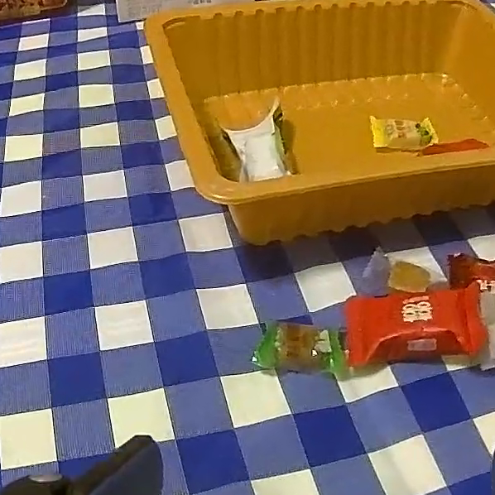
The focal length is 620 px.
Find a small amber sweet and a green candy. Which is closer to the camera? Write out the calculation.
Small amber sweet: at (411, 275), depth ≈ 33.2 cm
Green candy: at (300, 348), depth ≈ 29.2 cm
Comparison: 29.2 < 33.2
Closer: green candy
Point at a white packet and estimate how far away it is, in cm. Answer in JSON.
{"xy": [258, 145], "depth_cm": 36.6}
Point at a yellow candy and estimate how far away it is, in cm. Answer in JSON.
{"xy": [403, 134], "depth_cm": 40.8}
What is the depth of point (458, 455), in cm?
27.6
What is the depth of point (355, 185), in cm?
29.7
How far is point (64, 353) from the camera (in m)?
0.286
